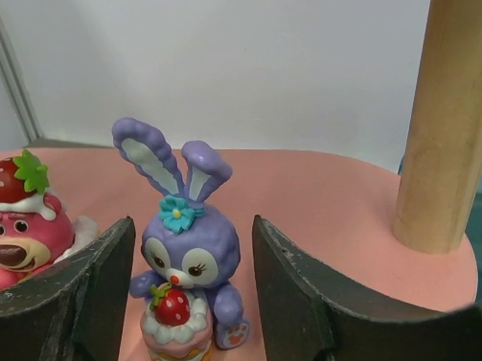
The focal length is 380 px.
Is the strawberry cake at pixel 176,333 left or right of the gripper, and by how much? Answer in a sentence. It's 0.2 inches left.
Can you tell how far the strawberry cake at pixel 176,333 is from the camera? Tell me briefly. 5.0 inches from the camera.
